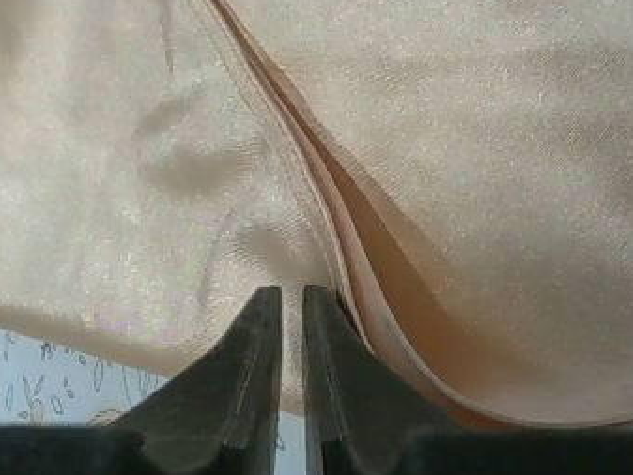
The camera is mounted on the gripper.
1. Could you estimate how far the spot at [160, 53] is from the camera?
About 220 millimetres from the camera.
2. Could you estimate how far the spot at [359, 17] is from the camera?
About 170 millimetres from the camera.
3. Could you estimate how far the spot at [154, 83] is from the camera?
About 219 millimetres from the camera.
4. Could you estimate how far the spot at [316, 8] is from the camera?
About 181 millimetres from the camera.
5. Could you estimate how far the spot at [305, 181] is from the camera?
About 166 millimetres from the camera.
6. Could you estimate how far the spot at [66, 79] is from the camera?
About 248 millimetres from the camera.
